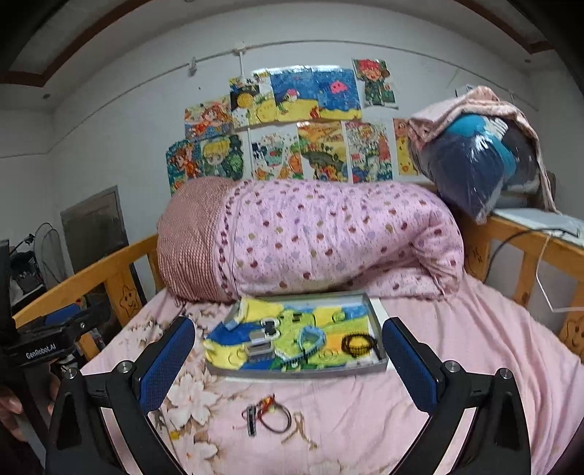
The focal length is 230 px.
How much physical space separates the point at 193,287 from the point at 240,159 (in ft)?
2.70

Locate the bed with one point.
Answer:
(480, 332)

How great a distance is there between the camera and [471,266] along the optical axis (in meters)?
0.52

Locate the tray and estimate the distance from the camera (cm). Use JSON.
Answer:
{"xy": [303, 373], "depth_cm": 34.7}

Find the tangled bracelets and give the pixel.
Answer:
[268,417]

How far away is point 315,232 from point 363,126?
941 millimetres

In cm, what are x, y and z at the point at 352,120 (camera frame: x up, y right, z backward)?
(76.6, 36.7, -108.2)

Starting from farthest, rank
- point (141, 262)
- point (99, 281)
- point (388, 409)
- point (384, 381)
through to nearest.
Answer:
point (141, 262)
point (99, 281)
point (384, 381)
point (388, 409)

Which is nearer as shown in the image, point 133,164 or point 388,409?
point 388,409

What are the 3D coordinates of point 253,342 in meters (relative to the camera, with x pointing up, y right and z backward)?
(-0.180, -0.071, -0.430)

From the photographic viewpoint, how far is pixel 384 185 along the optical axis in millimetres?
659

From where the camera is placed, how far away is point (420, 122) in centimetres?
54.2

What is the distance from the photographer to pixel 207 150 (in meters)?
1.14

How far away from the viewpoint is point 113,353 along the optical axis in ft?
1.26

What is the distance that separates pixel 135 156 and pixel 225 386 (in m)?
1.49

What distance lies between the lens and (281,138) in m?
1.13

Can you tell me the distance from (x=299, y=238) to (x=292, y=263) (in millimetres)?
68

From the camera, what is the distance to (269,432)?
0.26 meters

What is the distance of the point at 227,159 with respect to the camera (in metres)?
1.16
